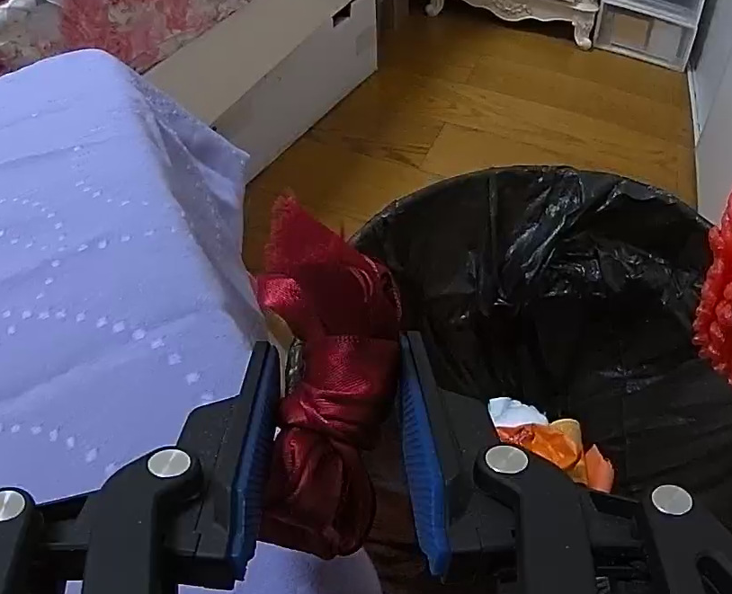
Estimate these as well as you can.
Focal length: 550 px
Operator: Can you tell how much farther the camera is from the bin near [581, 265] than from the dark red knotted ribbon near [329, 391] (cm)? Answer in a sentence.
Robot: The difference in camera distance, the bin near [581, 265] minus the dark red knotted ribbon near [329, 391], is 20.0 centimetres.
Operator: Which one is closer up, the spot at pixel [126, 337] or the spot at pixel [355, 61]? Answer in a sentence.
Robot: Between the spot at pixel [126, 337] and the spot at pixel [355, 61], the one more in the foreground is the spot at pixel [126, 337].
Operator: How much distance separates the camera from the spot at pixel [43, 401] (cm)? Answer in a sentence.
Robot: The spot at pixel [43, 401] has a depth from the camera of 14.8 centimetres.
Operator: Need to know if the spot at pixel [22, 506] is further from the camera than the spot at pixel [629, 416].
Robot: No
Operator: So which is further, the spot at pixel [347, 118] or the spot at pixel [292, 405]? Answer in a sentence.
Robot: Ranking the spot at pixel [347, 118] and the spot at pixel [292, 405] by depth, the farther comes out as the spot at pixel [347, 118].
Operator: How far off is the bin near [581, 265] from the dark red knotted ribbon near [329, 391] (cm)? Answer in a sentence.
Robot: The dark red knotted ribbon near [329, 391] and the bin near [581, 265] are 24.2 centimetres apart.
